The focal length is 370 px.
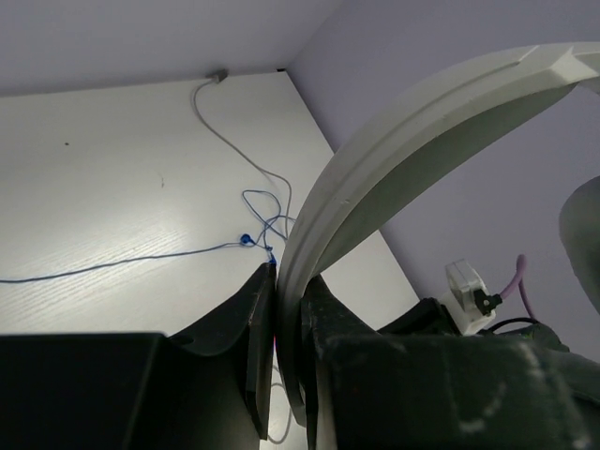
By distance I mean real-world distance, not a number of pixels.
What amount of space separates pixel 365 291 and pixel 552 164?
43.1 centimetres

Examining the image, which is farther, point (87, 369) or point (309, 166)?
point (309, 166)

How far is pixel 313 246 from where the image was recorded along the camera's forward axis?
10.3cm

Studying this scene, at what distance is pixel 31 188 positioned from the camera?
0.49 metres

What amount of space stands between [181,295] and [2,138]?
32.3cm

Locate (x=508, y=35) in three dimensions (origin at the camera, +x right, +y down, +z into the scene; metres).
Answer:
(0.354, -0.335, 0.623)

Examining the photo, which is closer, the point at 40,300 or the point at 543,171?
the point at 40,300

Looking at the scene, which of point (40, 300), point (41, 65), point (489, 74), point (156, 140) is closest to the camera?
point (489, 74)

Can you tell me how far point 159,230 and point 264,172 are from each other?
0.855ft

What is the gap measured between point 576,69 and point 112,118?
651 mm

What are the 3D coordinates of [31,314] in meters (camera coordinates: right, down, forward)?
(-0.332, 0.103, 0.443)

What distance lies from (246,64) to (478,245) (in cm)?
64.9

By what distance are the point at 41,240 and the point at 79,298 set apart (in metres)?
0.09

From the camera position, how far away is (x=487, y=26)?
0.64 metres

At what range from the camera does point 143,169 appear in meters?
0.60

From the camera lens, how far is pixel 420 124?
9.1 cm

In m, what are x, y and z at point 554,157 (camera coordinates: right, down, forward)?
(0.449, -0.129, 0.648)

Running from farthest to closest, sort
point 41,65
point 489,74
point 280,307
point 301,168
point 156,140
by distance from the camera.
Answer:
point 301,168, point 156,140, point 41,65, point 280,307, point 489,74

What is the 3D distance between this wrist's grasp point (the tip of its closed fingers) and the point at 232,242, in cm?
51.6

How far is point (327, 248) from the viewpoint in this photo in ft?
0.39

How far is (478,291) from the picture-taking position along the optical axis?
14.76 inches

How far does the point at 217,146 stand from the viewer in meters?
0.71

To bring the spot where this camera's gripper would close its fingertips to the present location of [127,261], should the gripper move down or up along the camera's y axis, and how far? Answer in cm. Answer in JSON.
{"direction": "down", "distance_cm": 2.9}

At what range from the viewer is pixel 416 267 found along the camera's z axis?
92.0 cm

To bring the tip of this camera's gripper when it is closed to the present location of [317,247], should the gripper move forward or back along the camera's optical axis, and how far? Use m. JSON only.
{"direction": "back", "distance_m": 0.046}

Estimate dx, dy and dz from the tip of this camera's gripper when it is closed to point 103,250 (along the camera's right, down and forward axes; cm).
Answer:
(-27.8, 1.3, 36.9)

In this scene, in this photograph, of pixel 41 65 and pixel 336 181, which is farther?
pixel 41 65
